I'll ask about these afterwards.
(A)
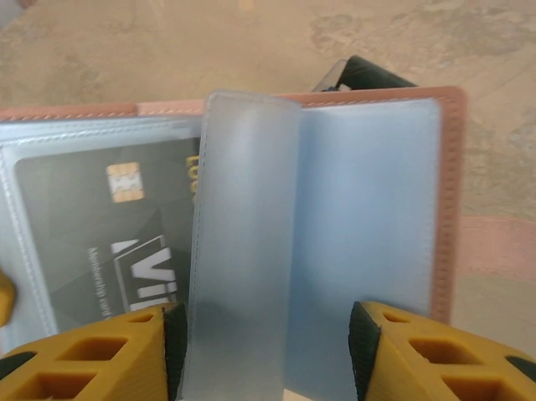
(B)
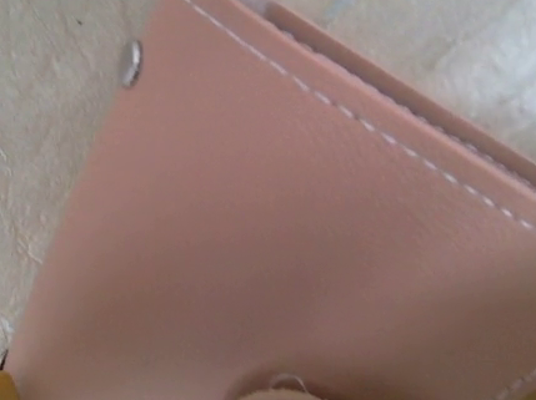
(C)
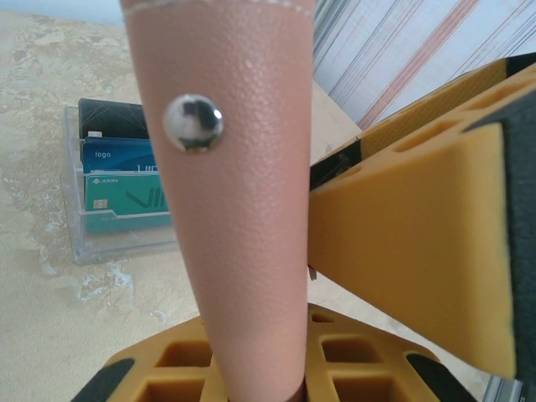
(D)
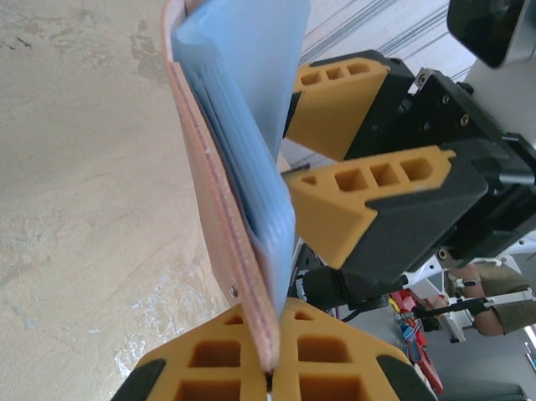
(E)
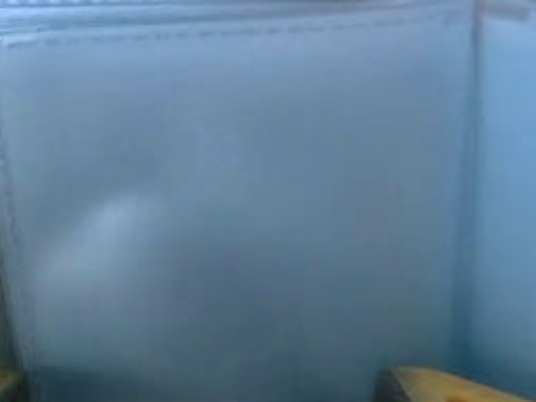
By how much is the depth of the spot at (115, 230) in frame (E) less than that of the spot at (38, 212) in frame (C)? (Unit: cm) 18.8 cm.
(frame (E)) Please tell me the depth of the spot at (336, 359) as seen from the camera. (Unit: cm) 9.5 cm.
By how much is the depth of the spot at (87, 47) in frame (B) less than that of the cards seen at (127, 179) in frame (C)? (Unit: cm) 18.9 cm.
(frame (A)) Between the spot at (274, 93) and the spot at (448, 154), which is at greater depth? The spot at (274, 93).
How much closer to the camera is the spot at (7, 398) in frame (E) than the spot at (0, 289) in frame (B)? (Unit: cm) 2.3 cm.
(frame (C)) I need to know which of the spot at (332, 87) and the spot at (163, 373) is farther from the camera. The spot at (332, 87).
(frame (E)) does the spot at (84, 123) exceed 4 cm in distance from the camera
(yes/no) Yes.
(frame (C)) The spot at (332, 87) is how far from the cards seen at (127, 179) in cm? 65.3 cm.
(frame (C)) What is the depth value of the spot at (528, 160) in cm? 3.8 cm.
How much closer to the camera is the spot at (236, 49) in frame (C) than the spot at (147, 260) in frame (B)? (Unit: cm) 3.8 cm.
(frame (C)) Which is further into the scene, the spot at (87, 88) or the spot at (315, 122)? The spot at (315, 122).
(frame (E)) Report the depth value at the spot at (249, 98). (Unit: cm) 8.1 cm.
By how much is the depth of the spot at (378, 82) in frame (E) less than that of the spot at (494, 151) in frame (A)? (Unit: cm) 24.4 cm.
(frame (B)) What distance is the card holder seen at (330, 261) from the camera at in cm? 6.7 cm.
